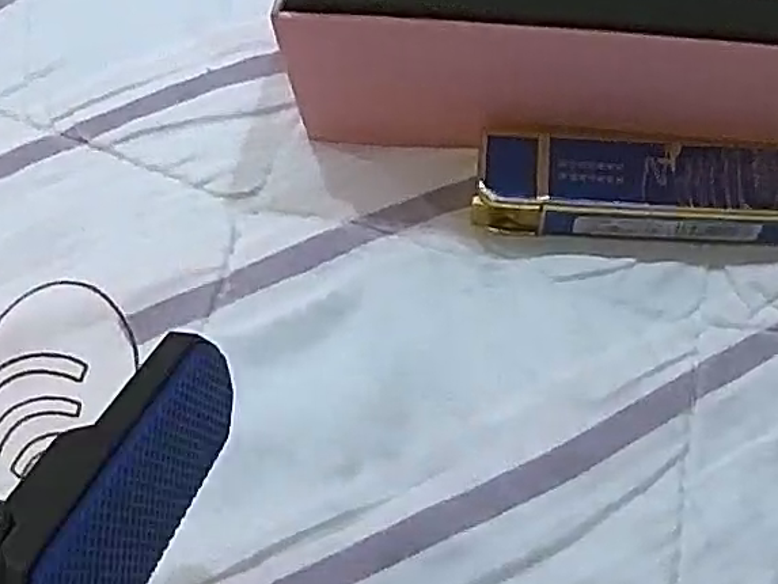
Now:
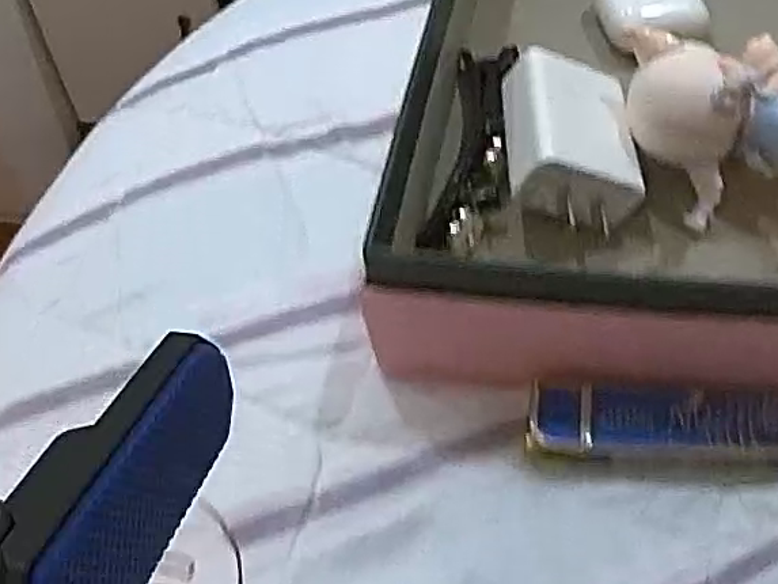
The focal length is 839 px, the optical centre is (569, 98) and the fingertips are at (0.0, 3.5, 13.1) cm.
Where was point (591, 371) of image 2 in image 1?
[549, 120]
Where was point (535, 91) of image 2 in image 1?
out of view
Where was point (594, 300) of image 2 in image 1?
[552, 20]
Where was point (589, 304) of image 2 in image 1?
[547, 25]
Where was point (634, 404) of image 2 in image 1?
[601, 157]
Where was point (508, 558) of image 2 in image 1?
[451, 347]
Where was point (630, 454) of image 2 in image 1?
[596, 218]
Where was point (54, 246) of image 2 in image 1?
out of view
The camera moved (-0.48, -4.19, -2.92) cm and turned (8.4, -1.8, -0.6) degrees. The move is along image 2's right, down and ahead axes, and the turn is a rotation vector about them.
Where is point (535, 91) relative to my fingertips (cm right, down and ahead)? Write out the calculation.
Same point in image 1: out of view, so can't triangulate
Estimated depth: about 26.8 cm
Right of the camera = (x - centre x) * depth / focal length = (535 - 569) * 26.8 / 839 = -1.1 cm
Down from the camera = (y - centre y) * depth / focal length = (91 - 98) * 26.8 / 839 = -0.2 cm
From the fingertips = (right, down, depth) - fingertips = (-1.1, -0.2, 26.8) - (0.0, 3.5, 13.1) = (-1.1, -3.7, 13.7) cm
Would closing now pinch that exact spot? no
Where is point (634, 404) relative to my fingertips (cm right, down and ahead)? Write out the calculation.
Same point in image 1: (601, 157)
Lens distortion: too large to triangulate
Estimated depth: about 22.1 cm
Right of the camera: about 1.8 cm
Down from the camera: about 8.5 cm
From the fingertips = (right, down, depth) - fingertips = (1.8, 8.5, 22.1) - (0.0, 3.5, 13.1) = (1.8, 5.0, 9.0) cm
Would closing now pinch that exact spot? no
